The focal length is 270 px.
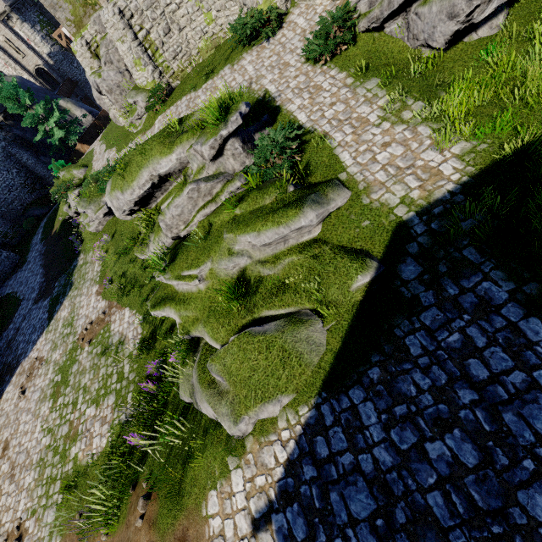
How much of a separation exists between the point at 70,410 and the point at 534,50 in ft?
63.0

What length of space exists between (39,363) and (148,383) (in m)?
9.43

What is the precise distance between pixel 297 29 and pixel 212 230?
10104 millimetres

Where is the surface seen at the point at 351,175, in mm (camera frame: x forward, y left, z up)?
(6977, -2082, 2453)

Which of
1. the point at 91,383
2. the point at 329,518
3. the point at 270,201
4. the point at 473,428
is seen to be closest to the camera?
the point at 473,428

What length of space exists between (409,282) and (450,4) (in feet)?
22.9

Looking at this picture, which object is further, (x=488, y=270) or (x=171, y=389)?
(x=171, y=389)

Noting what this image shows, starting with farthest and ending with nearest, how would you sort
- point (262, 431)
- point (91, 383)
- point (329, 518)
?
point (91, 383) > point (262, 431) > point (329, 518)

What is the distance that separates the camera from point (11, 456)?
481 inches

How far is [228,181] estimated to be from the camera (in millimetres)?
8617

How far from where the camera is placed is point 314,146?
809 centimetres

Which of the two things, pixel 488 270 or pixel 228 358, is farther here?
pixel 228 358

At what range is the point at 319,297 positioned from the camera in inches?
230

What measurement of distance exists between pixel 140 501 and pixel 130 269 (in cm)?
1050

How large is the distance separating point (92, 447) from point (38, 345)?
9.48 m

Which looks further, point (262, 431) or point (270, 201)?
point (270, 201)

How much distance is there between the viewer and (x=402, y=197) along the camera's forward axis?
6.05m

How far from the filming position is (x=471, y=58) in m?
7.15

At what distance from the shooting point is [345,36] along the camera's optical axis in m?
8.82

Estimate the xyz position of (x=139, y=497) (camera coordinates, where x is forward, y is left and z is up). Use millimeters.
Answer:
(6918, 3362, -5783)

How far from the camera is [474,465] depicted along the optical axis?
3.64 metres

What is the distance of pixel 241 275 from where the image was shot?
23.0ft

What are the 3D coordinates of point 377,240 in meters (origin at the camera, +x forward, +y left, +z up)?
(5.91, -2.32, 0.67)
